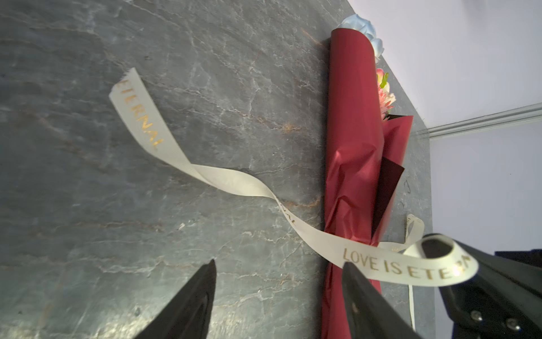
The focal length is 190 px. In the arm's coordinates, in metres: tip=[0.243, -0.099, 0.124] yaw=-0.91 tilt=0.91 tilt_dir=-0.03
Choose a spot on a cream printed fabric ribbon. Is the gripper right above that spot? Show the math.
Cream printed fabric ribbon: pixel (235, 181)
Spot straight below the gripper: (196, 243)
Error right in the image ≈ 0.036 m
Error up in the image ≈ 0.057 m
Image right, in the arm's axes = (cos(yaw), sin(yaw)) = (cos(-0.91), sin(-0.91)) = (0.614, -0.790)
Image up, in the arm's axes = (-sin(yaw), cos(yaw)) = (0.790, 0.614)
Move = error right × image right + error up × image up = 0.036 × (0.614, -0.790) + 0.057 × (0.790, 0.614) = (0.067, 0.007) m
Target = tip + move = (0.243, -0.099) + (0.067, 0.007) = (0.310, -0.092) m
Distance to move = √(0.067² + 0.007²) = 0.067 m
Lined up (within 0.02 m)? 0.067 ≥ 0.02, so no
